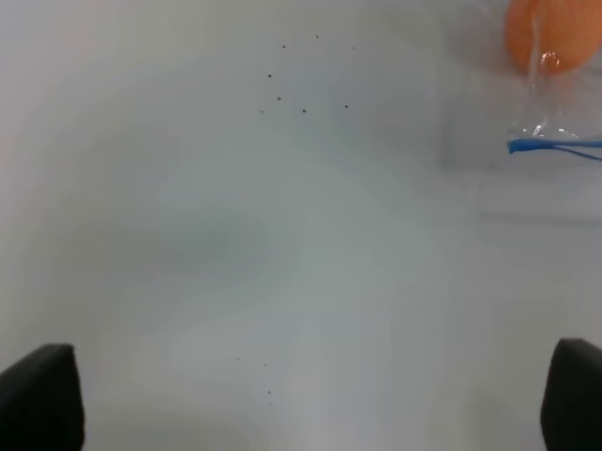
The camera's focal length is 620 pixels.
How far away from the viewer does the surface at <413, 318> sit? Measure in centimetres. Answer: 33.5
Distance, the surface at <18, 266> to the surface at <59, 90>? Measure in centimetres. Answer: 16.3
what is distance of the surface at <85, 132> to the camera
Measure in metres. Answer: 0.439
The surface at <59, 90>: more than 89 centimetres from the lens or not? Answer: nope
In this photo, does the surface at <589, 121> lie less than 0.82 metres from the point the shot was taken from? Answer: yep
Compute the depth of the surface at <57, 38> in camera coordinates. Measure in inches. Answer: 20.1
